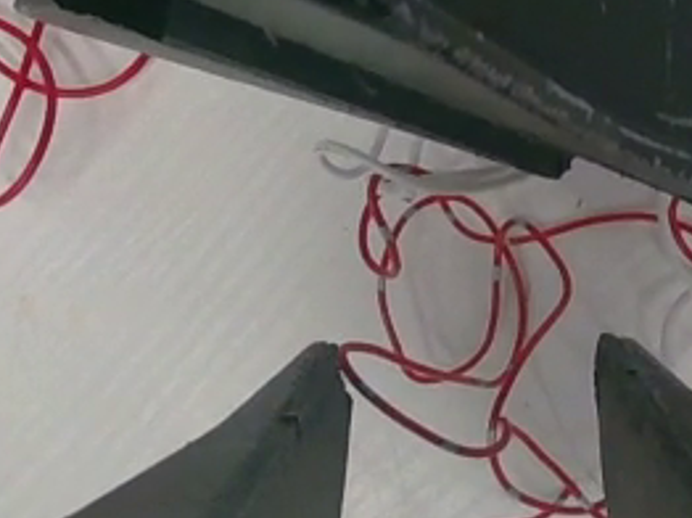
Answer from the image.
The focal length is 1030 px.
> Find the depth of the point at x=542, y=194. Use cm. Return JSON.
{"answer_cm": 19.5}
> I want to know how far the point at x=471, y=14 is from the camera. Use cm. Return JSON.
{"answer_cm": 9.2}
> Looking at this photo, what's the depth of the point at x=658, y=461? Use cm. Return JSON.
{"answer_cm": 10.2}
> What's the as-the-crow-flies distance from the point at x=43, y=495 to the point at x=305, y=122? Use cm. Return JSON.
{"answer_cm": 9.4}
> distance from camera to the point at x=334, y=466? Use cm. Return JSON.
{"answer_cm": 13.7}
> Tell me how far into the scene the point at x=43, y=495 sits, measured from the camera. Use cm. Return JSON.
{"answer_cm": 22.2}
> What's the camera's distance to the point at x=220, y=196? Use cm. Return JSON.
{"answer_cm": 21.0}
